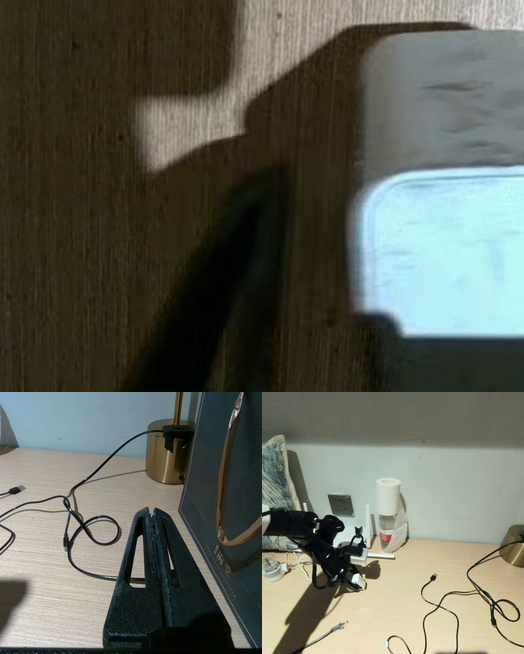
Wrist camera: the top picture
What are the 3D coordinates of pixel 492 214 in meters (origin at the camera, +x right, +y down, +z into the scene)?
(0.026, 0.002, 0.089)

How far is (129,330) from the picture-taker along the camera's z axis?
0.155 m

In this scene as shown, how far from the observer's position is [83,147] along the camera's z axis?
14.9cm

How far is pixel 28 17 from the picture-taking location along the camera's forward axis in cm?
14.7

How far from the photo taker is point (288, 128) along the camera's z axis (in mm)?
143

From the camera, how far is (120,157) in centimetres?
14.9

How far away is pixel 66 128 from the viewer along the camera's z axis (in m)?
0.149

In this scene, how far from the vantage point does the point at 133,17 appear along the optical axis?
14.4cm

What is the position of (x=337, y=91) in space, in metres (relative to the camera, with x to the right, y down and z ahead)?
(0.013, -0.018, 0.141)

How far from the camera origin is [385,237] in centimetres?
9.1

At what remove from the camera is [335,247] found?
5.70 inches

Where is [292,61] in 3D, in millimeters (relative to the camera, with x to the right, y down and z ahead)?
(6, -23, 141)
